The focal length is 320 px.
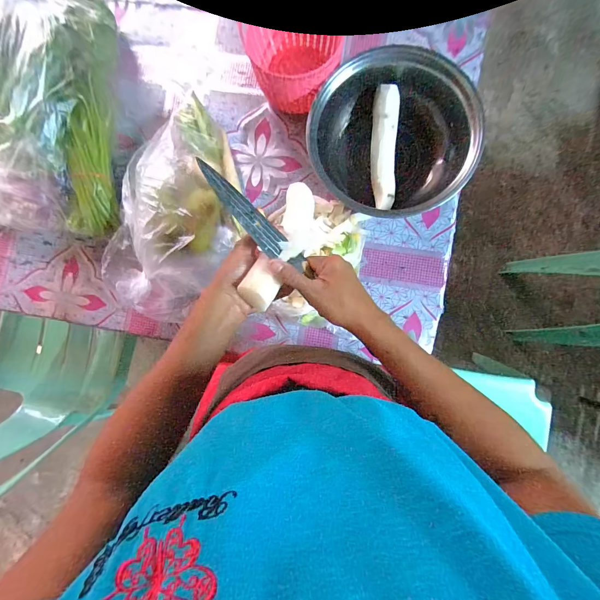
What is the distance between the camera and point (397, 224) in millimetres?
609

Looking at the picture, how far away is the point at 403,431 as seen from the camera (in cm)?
21.4

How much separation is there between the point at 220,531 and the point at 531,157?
1.594m

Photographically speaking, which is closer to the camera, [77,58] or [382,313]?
[382,313]

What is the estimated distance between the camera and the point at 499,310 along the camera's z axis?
1.251m

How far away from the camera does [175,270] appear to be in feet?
1.796

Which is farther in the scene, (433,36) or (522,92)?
(522,92)

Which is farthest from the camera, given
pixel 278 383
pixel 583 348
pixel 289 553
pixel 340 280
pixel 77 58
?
pixel 583 348

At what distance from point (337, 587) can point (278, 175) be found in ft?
2.033

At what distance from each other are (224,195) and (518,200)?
4.124 ft

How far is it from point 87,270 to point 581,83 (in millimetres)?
1810

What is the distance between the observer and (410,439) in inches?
8.25

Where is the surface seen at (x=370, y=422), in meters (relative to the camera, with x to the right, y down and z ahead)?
(0.048, 0.083, 0.216)

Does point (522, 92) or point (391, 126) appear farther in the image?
point (522, 92)

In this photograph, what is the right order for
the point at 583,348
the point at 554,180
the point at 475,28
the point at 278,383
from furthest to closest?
1. the point at 554,180
2. the point at 583,348
3. the point at 475,28
4. the point at 278,383

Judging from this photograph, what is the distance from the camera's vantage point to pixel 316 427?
217 millimetres

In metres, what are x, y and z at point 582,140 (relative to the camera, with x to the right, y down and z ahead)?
(1.095, -0.618, 1.237)

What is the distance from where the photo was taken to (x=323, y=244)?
55.4 cm

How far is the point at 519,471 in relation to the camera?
27.5cm

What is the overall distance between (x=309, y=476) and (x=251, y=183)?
1.850 ft

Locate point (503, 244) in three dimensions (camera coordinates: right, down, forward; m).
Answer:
(0.774, -0.211, 1.212)

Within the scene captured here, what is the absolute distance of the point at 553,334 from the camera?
112.3 cm

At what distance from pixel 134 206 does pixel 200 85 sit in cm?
30.6
